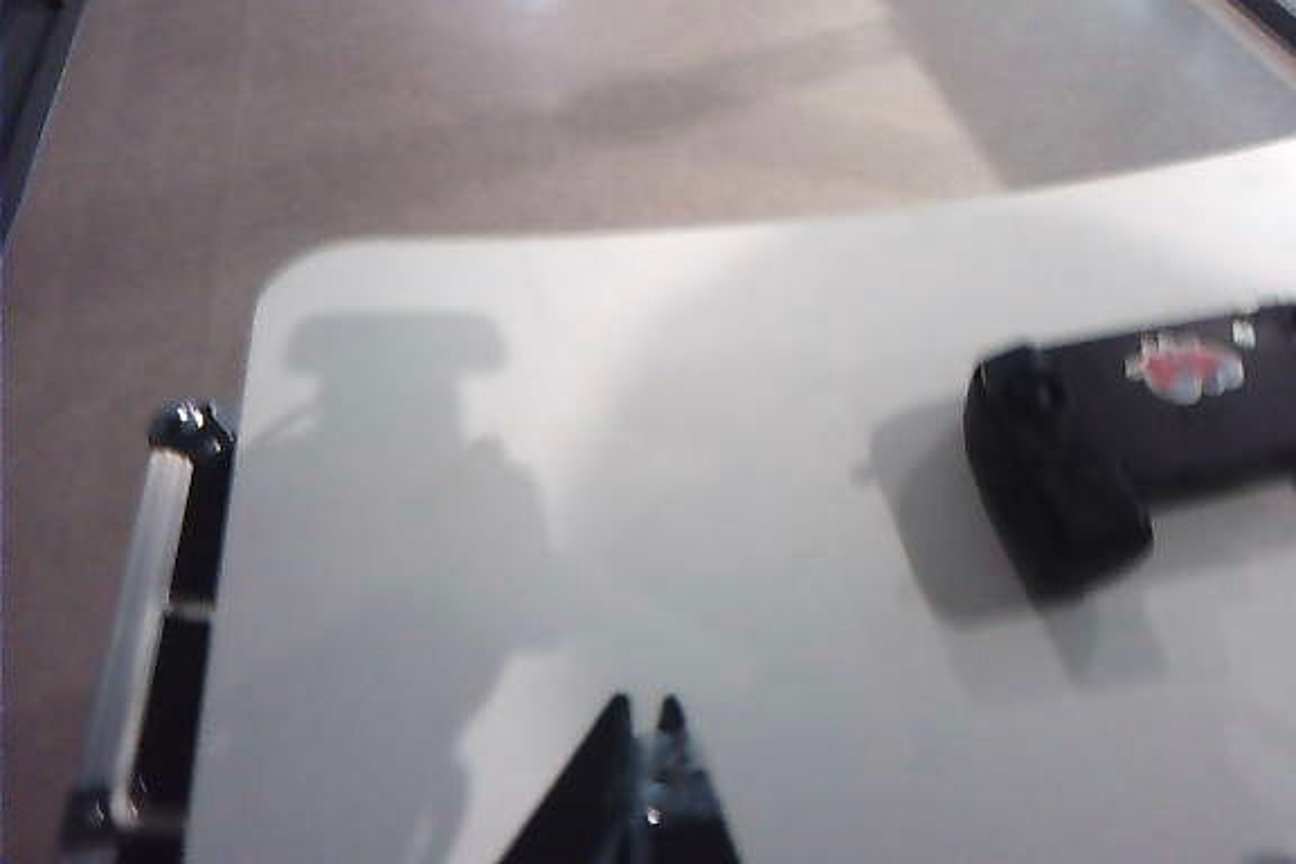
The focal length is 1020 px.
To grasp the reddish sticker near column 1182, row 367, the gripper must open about 5.1cm.
